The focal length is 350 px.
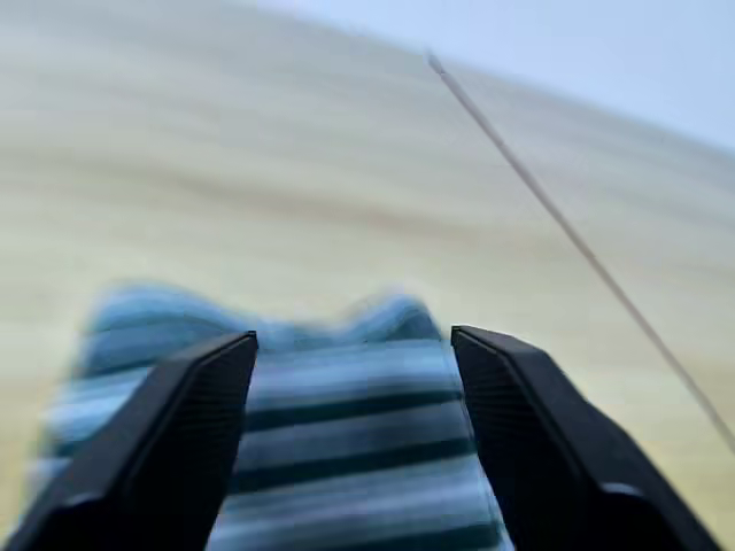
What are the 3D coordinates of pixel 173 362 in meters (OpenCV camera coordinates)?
(-0.039, 0.013, 0.072)

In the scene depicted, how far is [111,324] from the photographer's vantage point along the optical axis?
13.1cm

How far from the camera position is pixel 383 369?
0.470 feet

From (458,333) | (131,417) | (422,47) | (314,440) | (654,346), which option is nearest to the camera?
(131,417)

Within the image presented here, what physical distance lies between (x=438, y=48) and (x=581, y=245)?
0.357m

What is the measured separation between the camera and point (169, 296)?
144 millimetres

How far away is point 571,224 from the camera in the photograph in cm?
27.0

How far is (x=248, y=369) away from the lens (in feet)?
0.314

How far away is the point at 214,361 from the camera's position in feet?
0.244

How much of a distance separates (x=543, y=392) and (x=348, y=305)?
0.108 meters

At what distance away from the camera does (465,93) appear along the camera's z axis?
1.318 ft

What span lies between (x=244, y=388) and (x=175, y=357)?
0.073 ft

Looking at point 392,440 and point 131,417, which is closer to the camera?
point 131,417

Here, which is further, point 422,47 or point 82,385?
point 422,47

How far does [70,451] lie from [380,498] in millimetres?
96

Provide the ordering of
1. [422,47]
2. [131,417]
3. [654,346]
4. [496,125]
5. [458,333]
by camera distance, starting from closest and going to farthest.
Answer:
[131,417], [458,333], [654,346], [496,125], [422,47]

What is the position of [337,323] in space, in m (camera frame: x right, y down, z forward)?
(-0.013, 0.011, 0.154)

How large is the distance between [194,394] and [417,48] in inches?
21.09

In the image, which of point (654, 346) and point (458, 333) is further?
point (654, 346)

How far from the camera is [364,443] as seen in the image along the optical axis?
123 mm

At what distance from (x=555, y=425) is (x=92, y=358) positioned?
0.142m

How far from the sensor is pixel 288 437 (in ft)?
0.391

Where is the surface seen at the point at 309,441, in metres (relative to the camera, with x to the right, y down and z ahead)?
(-0.019, 0.049, 0.120)
